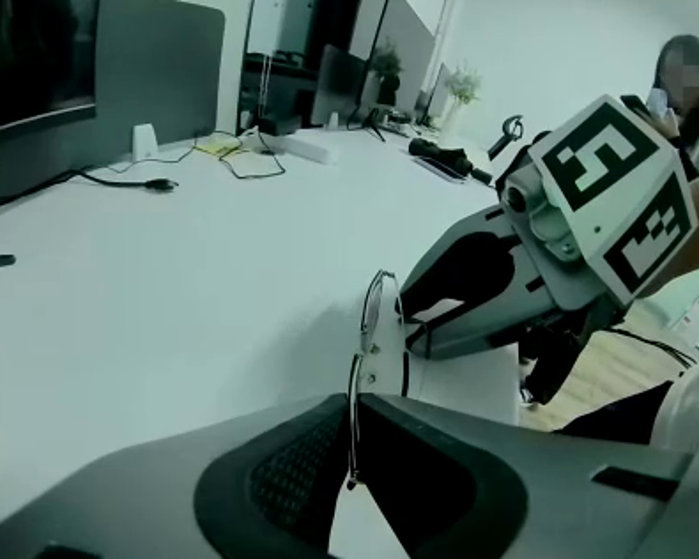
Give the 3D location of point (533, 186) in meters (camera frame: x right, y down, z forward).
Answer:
(0.118, -0.059, 0.146)

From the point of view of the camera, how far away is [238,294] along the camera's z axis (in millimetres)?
219

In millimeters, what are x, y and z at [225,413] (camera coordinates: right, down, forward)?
(-76, 83, 148)

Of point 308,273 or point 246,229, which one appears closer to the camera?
point 308,273

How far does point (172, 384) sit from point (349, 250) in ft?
0.722

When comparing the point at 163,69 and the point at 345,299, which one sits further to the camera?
the point at 163,69

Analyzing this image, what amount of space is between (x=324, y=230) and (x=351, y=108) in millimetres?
814

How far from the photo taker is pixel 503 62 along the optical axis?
6.101 feet

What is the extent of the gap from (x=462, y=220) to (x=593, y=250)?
113 mm

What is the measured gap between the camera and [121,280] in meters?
0.193

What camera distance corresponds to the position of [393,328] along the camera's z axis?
225 millimetres

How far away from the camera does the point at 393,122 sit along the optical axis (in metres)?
1.293

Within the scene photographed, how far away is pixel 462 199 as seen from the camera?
578mm

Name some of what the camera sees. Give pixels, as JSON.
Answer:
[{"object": "person", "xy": [685, 84]}]

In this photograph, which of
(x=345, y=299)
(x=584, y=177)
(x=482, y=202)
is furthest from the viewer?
(x=482, y=202)

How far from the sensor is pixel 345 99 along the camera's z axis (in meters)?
0.837

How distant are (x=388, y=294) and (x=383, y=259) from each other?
0.213 feet

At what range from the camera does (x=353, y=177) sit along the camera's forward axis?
0.500 meters
